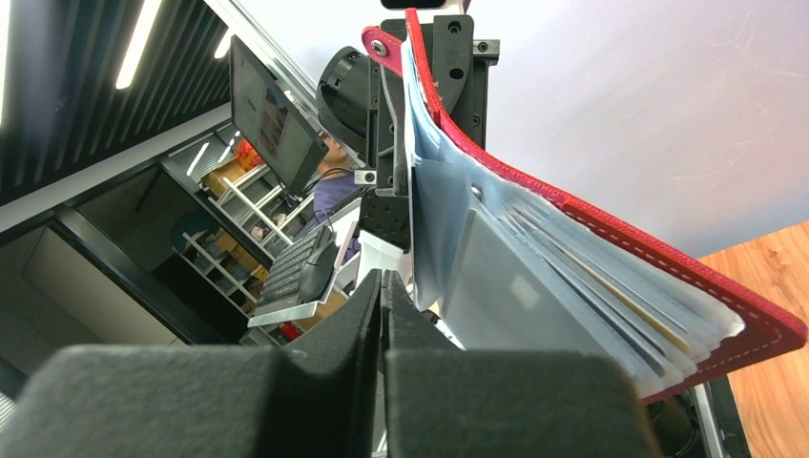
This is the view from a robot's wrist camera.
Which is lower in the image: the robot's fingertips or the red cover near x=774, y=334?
the red cover near x=774, y=334
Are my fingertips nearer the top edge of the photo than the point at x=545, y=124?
no
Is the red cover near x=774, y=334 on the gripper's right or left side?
right
